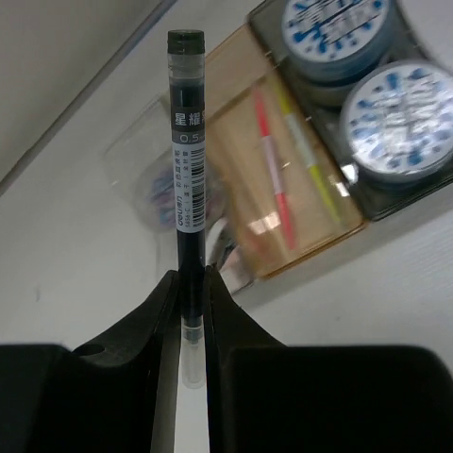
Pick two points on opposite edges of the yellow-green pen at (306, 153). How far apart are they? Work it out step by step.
True size ~ 12.8 cm
Endpoints: (273, 80), (339, 224)
Size in pixels = sqrt((339 - 273)**2 + (224 - 80)**2) = 158 px
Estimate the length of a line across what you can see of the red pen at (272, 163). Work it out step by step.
True size ~ 14.1 cm
Endpoints: (255, 85), (291, 249)
Size in pixels = sqrt((291 - 255)**2 + (249 - 85)**2) = 168 px
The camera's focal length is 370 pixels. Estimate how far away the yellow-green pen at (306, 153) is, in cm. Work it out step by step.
Distance from the camera = focal length * true size / size in pixels = 370 * 12.8 / 158 = 30.0 cm
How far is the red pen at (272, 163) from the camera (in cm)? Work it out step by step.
Distance from the camera = focal length * true size / size in pixels = 370 * 14.1 / 168 = 31.1 cm
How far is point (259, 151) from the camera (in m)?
0.314
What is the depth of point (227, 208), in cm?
31.5
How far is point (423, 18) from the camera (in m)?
0.258
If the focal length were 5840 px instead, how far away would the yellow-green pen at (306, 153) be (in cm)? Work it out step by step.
Distance from the camera = focal length * true size / size in pixels = 5840 * 12.8 / 158 = 473.1 cm
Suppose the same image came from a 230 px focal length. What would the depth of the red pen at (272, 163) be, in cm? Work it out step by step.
Distance from the camera = focal length * true size / size in pixels = 230 * 14.1 / 168 = 19.3 cm
